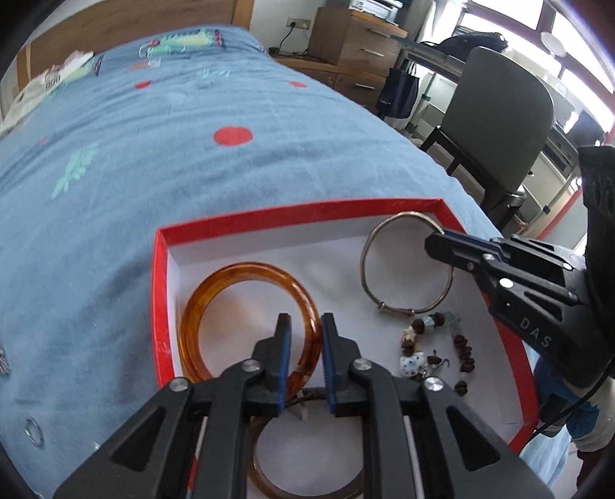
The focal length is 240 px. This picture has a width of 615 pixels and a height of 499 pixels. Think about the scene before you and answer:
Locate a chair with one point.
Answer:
(496, 114)

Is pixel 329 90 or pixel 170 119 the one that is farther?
pixel 329 90

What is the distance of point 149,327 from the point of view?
10.6cm

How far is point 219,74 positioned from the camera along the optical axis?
15.21 inches

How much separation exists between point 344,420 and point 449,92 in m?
1.782

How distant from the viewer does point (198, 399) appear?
63 mm

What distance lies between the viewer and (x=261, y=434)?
0.297 ft

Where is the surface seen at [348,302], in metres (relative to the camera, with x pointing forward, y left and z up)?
(0.143, -0.028, -0.027)

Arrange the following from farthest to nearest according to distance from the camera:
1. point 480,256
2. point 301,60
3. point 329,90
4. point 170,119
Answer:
point 301,60
point 329,90
point 170,119
point 480,256

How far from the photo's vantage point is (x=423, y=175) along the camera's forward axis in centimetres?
25.5

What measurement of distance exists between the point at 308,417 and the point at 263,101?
39.1 cm

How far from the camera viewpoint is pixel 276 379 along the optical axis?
7.0 centimetres

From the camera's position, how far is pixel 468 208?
0.815 ft

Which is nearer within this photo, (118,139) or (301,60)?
(118,139)

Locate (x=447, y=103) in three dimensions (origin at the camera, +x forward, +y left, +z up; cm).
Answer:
(109.7, -95.6, 102.7)

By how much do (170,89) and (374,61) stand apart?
1.422m

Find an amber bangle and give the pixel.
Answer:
[215,284]

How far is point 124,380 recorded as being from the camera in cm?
8.5

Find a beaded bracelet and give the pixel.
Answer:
(434, 345)

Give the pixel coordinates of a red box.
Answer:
(268,216)

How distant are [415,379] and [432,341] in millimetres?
31
